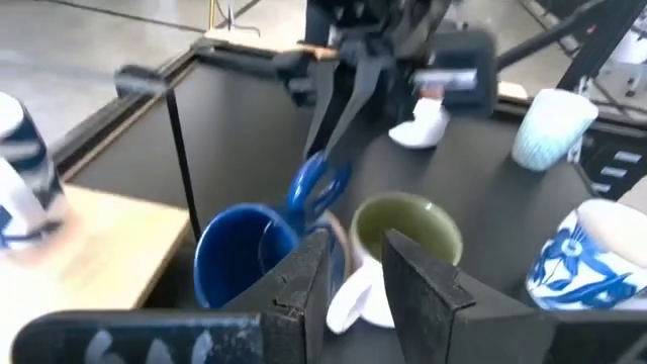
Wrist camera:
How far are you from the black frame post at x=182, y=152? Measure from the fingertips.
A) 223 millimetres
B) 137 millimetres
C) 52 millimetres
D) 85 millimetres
A

